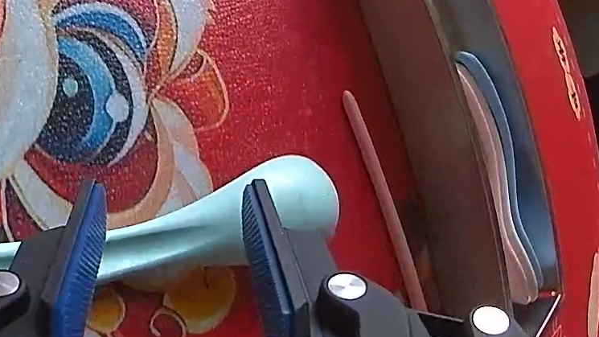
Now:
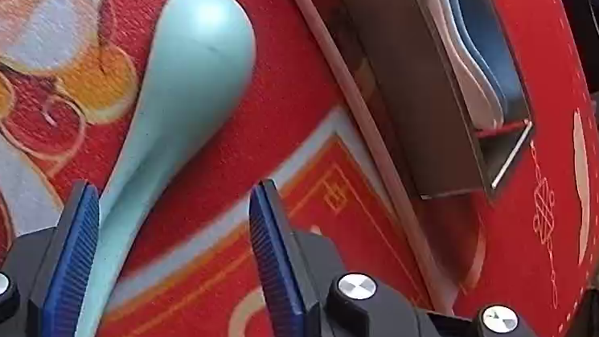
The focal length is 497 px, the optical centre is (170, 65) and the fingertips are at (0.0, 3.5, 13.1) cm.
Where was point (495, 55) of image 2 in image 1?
[539, 231]
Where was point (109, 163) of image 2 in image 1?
out of view
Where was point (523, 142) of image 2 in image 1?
[550, 315]
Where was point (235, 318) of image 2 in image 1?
out of view
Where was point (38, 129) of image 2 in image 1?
out of view
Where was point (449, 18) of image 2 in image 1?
[506, 202]
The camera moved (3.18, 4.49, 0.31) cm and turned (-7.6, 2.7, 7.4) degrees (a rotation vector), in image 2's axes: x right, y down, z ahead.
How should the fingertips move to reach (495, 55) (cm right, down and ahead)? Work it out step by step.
Same point in image 1: (539, 231)
Lens distortion: too large to triangulate
Depth: about 23.4 cm
Right of the camera: about 18.2 cm
Down from the camera: about -0.5 cm
Offset = (right, down, depth) - fingertips = (18.2, -0.5, 23.4) - (0.0, 3.5, 13.1) = (18.2, -4.0, 10.3) cm
Would closing now pinch that exact spot? no
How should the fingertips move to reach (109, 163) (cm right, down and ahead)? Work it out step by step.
Same point in image 1: out of view, so can't triangulate
Depth: about 14.1 cm
Right of the camera = (x - centre x) * depth / focal length = (109 - 170) * 14.1 / 497 = -1.7 cm
Down from the camera = (y - centre y) * depth / focal length = (163 - 65) * 14.1 / 497 = 2.8 cm
Offset = (right, down, depth) - fingertips = (-1.7, 2.8, 14.1) - (0.0, 3.5, 13.1) = (-1.7, -0.7, 1.0) cm
Would closing now pinch that exact spot? maybe
